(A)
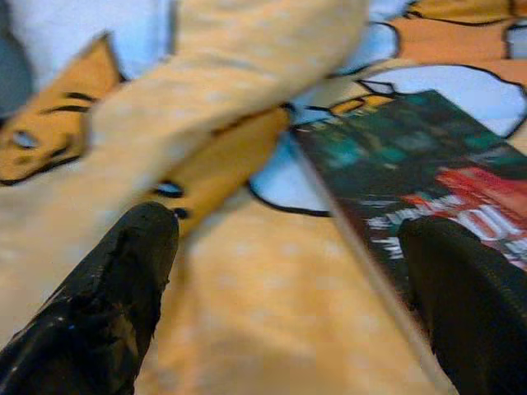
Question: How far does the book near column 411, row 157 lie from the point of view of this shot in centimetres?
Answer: 23.5 cm

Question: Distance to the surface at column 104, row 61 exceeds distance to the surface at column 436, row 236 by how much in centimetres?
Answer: 19.5 cm

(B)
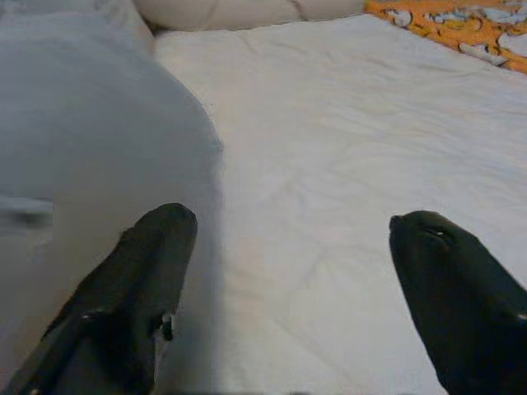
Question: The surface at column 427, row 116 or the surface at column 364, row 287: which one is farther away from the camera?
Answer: the surface at column 427, row 116

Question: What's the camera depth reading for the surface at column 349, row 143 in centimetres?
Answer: 46.4 cm

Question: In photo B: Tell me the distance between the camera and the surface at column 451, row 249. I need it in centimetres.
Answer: 7.4 cm

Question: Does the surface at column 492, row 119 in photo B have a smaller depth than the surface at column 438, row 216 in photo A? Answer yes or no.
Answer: no

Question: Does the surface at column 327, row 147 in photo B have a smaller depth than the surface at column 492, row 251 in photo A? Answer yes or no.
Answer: no

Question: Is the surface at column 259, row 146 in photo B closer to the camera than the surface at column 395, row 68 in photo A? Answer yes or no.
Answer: no

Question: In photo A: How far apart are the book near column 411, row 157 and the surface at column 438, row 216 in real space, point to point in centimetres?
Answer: 5.5 cm

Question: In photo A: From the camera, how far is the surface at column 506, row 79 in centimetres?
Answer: 30.0 cm

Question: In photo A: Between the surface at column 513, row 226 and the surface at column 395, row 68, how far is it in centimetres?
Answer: 20.5 cm

